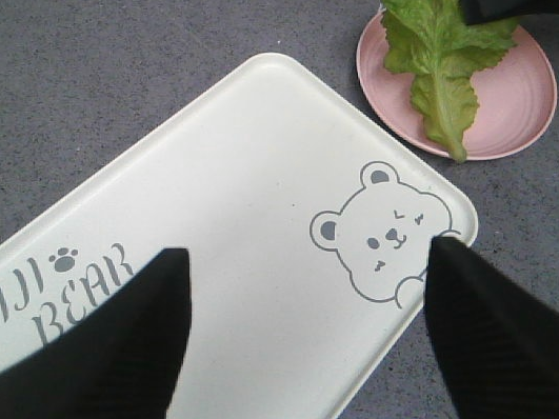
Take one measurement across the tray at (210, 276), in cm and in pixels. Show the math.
Actual span: about 26.7 cm
Edge pixels: (88, 180), (355, 391)
Apparent span = sqrt((355 - 88)^2 + (391 - 180)^2) = 340 px
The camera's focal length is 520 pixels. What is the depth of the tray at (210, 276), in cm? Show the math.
Depth = focal length * actual span / apparent span = 520 * 26.7 / 340 = 40.8 cm
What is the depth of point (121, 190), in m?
0.438
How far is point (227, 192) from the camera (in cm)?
44.7
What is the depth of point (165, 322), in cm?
9.9
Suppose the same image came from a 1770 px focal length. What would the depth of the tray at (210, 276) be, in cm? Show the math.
Depth = focal length * actual span / apparent span = 1770 * 26.7 / 340 = 139.0 cm
